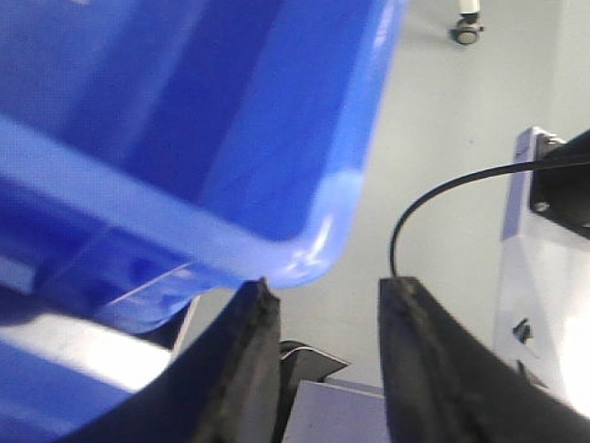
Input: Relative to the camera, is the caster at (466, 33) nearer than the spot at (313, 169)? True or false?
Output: False.
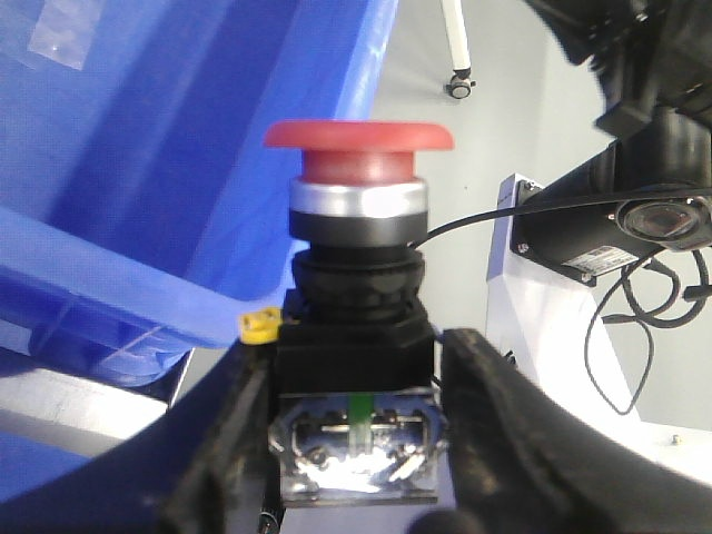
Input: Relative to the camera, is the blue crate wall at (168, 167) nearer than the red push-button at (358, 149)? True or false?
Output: False.
